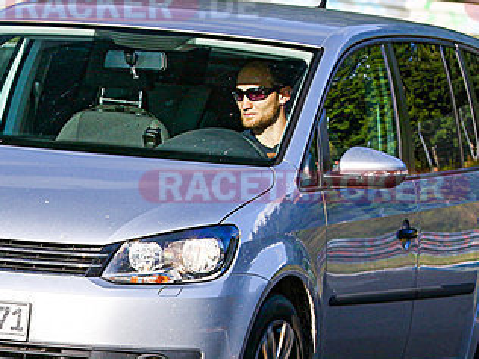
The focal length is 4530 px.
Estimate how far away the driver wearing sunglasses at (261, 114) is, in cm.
1754.7
